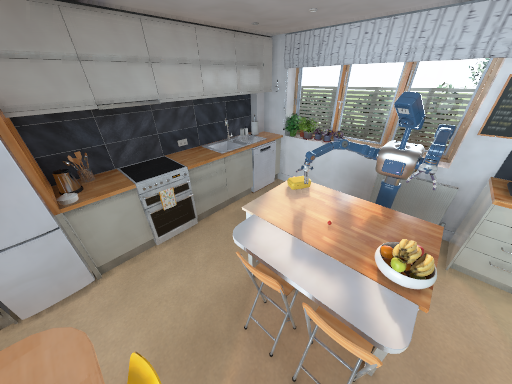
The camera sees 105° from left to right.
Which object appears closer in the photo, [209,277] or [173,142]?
[209,277]

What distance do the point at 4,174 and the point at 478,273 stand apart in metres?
4.167

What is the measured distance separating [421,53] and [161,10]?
8.515 ft

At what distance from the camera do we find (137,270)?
220.7 cm

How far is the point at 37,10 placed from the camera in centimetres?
141.5

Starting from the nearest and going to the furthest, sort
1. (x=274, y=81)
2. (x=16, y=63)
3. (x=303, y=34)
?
(x=16, y=63) → (x=303, y=34) → (x=274, y=81)

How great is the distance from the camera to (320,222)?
1.475 meters

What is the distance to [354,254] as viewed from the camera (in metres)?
1.207

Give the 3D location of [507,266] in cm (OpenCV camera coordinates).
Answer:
(228.8, 67.8, 179.5)

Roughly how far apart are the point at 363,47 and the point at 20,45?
3154mm

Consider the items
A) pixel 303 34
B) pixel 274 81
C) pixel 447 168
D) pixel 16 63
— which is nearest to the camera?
pixel 16 63

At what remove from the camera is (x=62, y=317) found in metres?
1.784

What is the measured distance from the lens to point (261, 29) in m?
2.637

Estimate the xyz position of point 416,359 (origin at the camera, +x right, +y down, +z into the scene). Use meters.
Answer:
(1.203, 1.255, 1.478)

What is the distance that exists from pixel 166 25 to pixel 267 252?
2.416m

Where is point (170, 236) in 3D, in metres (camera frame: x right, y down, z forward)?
(-1.128, 0.587, 2.603)

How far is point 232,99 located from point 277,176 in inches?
66.43

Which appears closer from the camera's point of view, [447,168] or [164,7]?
[164,7]

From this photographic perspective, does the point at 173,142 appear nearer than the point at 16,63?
No

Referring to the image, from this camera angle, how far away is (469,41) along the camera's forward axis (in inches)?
70.06

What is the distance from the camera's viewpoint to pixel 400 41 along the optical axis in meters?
2.091

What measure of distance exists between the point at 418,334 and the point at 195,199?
2.650 metres

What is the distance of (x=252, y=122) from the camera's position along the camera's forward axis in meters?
3.537
